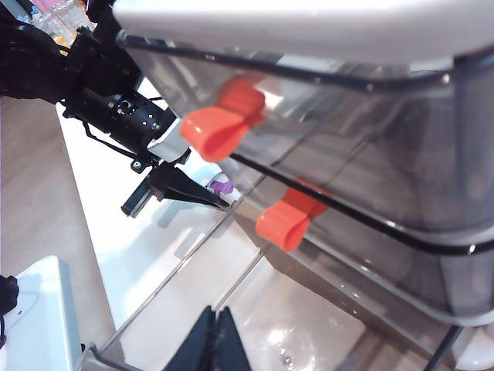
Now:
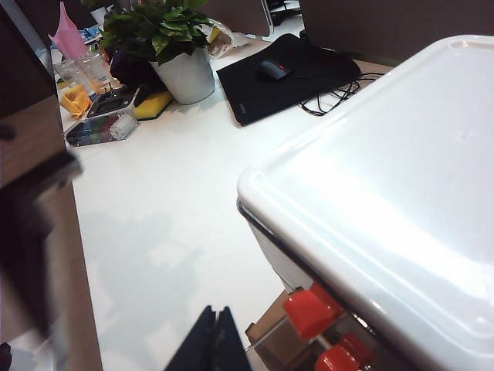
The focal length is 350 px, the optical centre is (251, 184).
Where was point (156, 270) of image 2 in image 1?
hidden
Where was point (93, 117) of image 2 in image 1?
hidden
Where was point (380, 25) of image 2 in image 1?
out of view
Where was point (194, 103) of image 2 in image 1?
hidden
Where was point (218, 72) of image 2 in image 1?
out of view
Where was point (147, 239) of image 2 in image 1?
hidden
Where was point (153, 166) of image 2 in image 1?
hidden
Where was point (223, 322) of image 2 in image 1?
on the gripper
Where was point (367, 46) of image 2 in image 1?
out of view
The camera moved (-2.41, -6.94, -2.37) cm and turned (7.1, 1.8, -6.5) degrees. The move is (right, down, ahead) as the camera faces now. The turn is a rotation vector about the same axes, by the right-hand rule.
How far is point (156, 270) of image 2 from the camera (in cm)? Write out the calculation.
Same point in image 1: hidden, so can't triangulate
Depth by eye ≈ 50.9 cm
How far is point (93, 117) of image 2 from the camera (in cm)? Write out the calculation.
Same point in image 1: hidden, so can't triangulate
Depth by eye ≈ 101.8 cm
